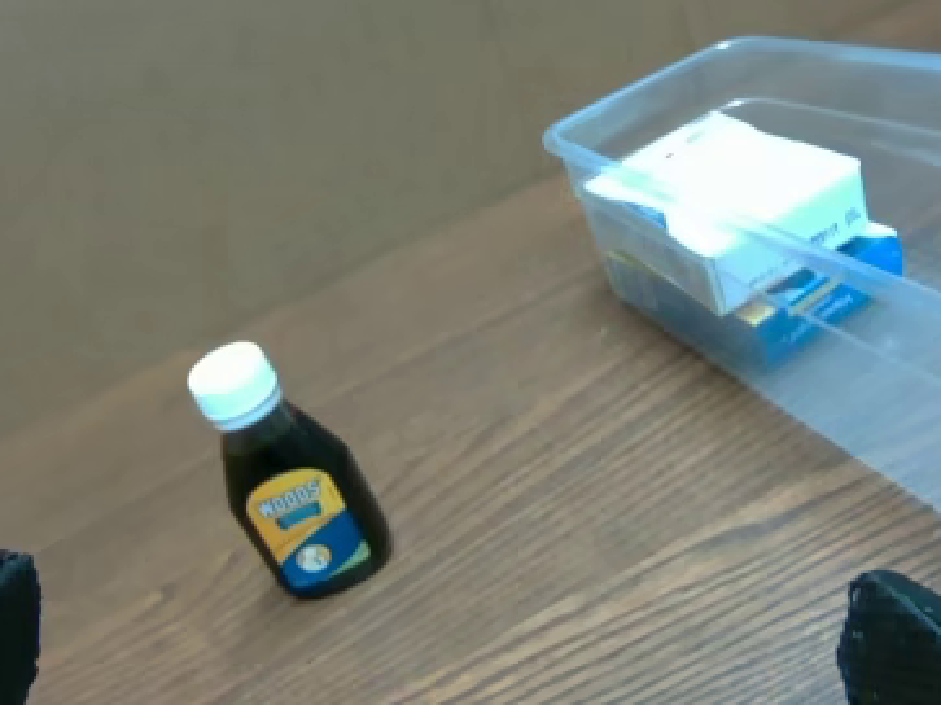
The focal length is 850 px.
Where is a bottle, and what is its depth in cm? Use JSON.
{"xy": [307, 509], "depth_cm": 32.6}
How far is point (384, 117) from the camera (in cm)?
59.1
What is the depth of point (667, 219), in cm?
34.6
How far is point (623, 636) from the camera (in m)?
0.28
